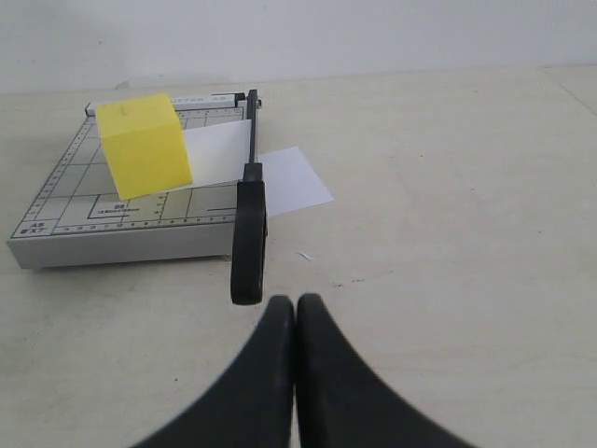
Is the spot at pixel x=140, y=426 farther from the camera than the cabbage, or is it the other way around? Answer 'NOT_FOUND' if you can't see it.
NOT_FOUND
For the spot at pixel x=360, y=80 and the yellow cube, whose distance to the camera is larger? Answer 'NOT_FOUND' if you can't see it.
the spot at pixel x=360, y=80
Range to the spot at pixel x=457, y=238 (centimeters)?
38.4 cm
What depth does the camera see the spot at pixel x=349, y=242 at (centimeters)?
38.6 cm
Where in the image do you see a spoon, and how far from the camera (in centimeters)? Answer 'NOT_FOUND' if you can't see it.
NOT_FOUND
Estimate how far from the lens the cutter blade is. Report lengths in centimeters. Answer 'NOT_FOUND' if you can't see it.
44.9 cm
